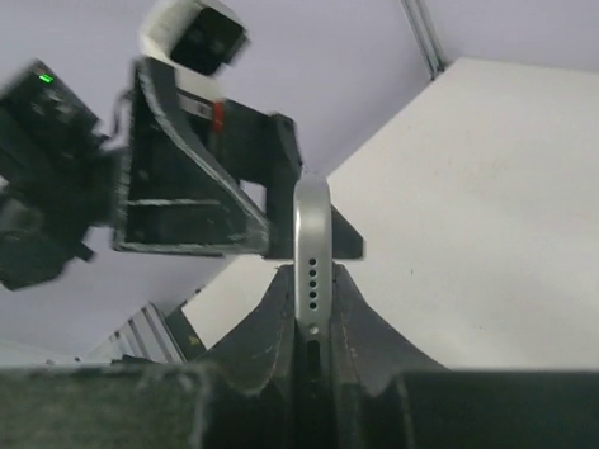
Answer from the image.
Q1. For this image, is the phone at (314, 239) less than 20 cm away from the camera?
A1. Yes.

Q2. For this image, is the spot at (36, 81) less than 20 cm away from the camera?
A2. No.

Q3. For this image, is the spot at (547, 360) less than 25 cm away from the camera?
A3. No.

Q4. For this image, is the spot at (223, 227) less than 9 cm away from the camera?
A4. No.

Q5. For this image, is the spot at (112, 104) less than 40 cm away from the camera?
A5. No.

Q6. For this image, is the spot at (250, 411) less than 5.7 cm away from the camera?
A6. Yes.

